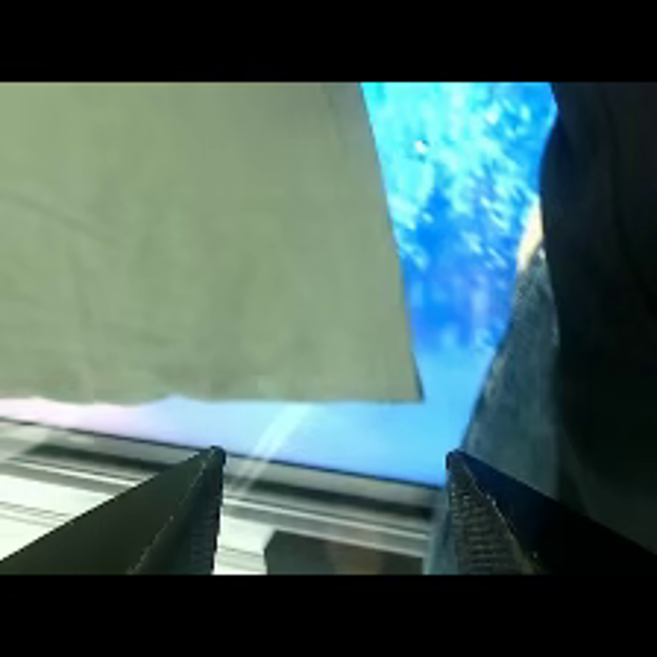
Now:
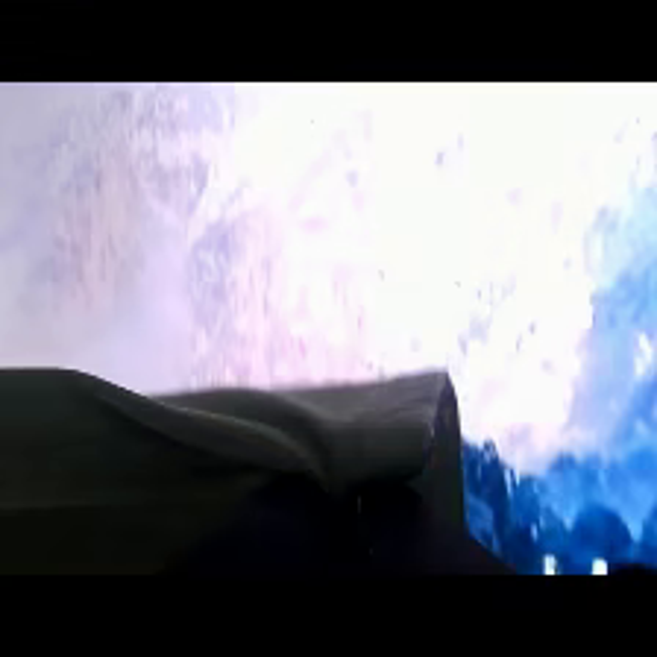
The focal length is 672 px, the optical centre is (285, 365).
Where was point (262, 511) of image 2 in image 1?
on the gripper
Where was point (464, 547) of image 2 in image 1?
on the gripper
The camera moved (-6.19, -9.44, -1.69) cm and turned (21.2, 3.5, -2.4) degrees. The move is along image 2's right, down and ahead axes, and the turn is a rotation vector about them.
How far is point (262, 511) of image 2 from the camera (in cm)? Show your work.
Same point in image 1: it moves with the camera, so can't triangulate
Estimated depth ≈ 12.4 cm
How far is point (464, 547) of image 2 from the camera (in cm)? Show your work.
Same point in image 1: it moves with the camera, so can't triangulate
Estimated depth ≈ 11.2 cm
